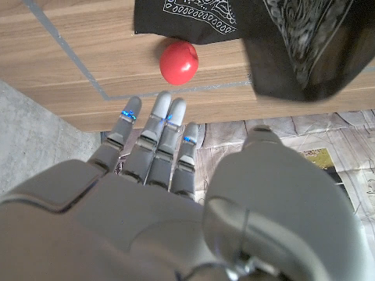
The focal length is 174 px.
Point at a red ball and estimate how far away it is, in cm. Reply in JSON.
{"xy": [178, 61], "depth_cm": 33.3}
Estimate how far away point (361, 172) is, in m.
0.604
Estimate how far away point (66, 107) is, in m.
0.582
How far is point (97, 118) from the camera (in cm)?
66.9
